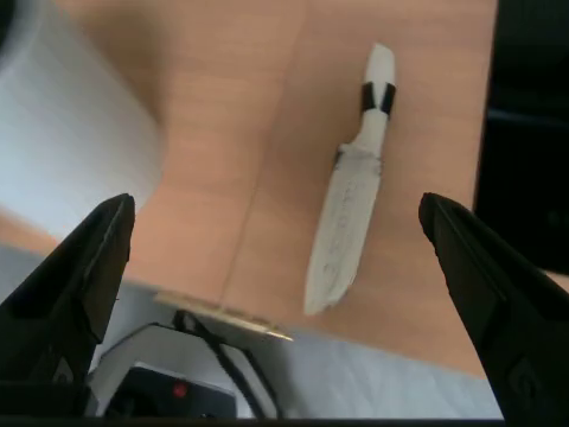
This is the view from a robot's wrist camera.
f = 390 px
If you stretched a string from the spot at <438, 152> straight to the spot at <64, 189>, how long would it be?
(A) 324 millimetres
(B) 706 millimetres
(A) 324 millimetres
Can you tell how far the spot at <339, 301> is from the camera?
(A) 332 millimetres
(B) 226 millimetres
(A) 332 millimetres
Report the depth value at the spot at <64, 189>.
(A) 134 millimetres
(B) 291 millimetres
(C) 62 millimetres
(B) 291 millimetres
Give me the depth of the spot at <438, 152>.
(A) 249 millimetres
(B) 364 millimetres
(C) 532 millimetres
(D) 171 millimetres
(B) 364 millimetres
